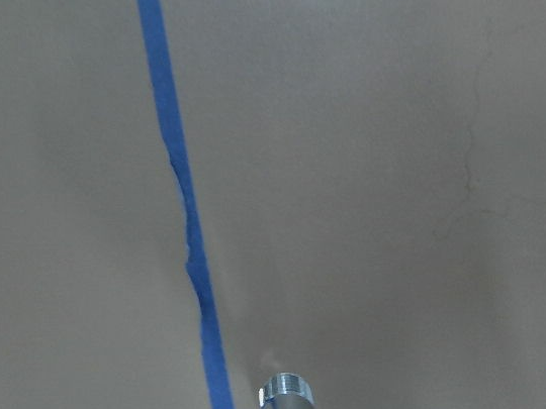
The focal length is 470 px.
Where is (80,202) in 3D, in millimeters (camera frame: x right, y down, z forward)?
(-88, -1, 209)

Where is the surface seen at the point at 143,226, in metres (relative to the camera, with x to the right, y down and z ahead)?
(-0.059, 0.010, 0.208)

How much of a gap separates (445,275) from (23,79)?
20.7 cm

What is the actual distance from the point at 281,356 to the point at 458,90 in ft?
0.455

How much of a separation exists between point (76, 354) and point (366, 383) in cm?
13.2

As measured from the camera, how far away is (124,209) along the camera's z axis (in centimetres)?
20.8

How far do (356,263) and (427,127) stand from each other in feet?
0.215

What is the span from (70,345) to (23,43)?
140mm

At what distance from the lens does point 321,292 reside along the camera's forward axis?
206 millimetres

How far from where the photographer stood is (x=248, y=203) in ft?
0.676

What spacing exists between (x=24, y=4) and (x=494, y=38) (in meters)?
0.207

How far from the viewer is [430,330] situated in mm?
205

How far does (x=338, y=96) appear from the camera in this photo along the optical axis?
0.667ft

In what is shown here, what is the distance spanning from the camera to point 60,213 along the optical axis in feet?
0.687

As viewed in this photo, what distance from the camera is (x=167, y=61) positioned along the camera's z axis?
205 millimetres

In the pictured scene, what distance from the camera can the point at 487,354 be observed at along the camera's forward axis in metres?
0.204

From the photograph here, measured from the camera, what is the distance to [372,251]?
0.205 meters

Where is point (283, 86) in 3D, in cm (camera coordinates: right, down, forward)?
(0.5, -5.2, 20.4)
